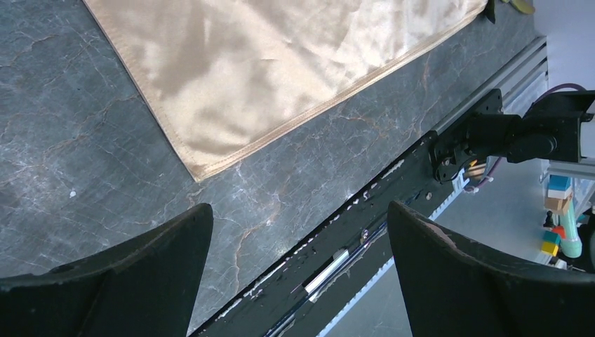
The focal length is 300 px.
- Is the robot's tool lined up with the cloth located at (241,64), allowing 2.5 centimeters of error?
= No
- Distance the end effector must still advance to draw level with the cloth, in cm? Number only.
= 15.5
